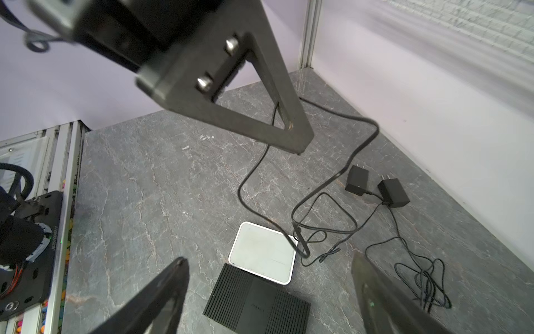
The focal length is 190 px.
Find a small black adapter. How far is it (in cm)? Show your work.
Pixel: (390, 187)
Endpoints: (383, 197), (402, 188)
Size in the image = sqrt((402 - 383)^2 + (197 - 188)^2) = 21 px
Real size ≈ 4.0 cm
Distance from the camera = focal length * real size / size in the image = 190 * 4.0 / 21 = 36.2 cm
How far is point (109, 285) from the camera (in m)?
0.300
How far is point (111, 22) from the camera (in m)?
0.063
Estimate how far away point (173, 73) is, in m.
0.082
